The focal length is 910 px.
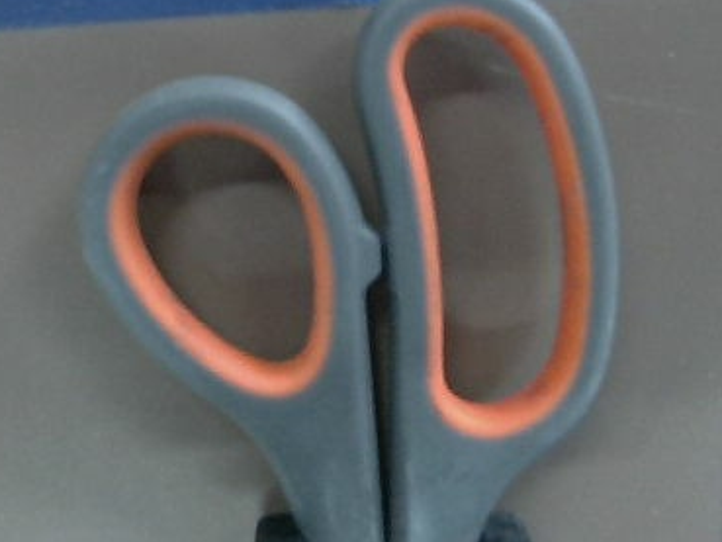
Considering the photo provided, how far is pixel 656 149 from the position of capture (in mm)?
149

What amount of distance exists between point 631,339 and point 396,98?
0.058 m

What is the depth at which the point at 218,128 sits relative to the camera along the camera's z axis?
13.4 centimetres

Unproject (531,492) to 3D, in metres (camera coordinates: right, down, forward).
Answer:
(0.029, 0.038, 0.159)

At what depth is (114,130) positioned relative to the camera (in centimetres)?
13.5

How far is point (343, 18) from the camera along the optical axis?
0.460ft

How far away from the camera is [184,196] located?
142 mm

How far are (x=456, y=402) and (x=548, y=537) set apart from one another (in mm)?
36

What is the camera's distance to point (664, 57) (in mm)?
147

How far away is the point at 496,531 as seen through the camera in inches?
5.94

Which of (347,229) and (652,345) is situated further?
(652,345)

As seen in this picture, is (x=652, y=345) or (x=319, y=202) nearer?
(x=319, y=202)

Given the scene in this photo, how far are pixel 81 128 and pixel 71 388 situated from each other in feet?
0.138

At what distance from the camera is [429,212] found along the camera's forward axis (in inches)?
5.46

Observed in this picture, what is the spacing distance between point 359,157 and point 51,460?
71 millimetres

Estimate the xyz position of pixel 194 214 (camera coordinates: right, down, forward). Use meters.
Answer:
(-0.026, -0.009, 0.143)

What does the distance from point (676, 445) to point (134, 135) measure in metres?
0.104

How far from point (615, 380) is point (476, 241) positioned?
0.034m

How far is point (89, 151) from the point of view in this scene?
140 millimetres

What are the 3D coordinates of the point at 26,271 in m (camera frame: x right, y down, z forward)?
(-0.053, 0.000, 0.142)
